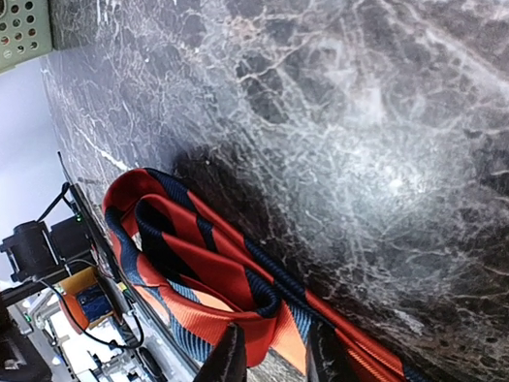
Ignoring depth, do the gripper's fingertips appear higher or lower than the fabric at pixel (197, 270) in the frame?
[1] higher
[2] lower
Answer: [2]
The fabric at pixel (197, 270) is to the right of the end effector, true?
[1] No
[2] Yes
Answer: [1]
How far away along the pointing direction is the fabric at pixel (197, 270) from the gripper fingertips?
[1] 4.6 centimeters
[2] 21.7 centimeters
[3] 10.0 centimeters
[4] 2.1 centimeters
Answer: [4]
